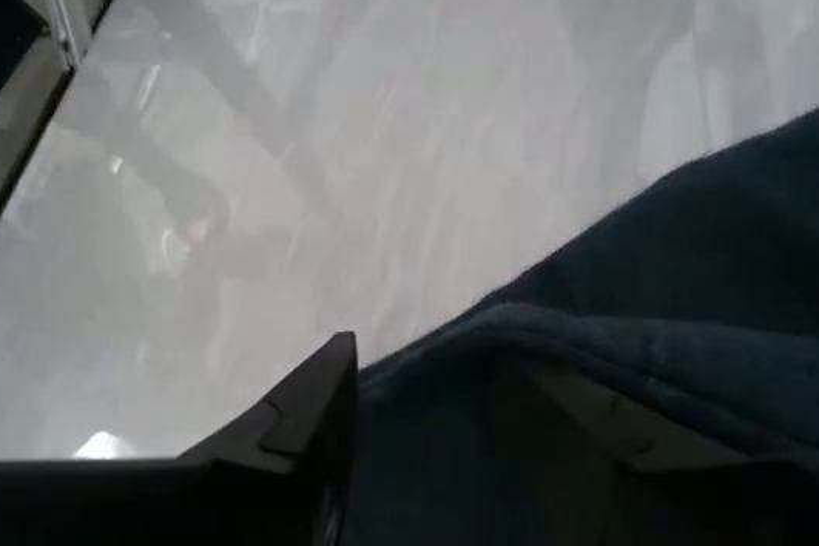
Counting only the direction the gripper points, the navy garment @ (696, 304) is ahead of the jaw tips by 2 inches.
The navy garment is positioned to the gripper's right.
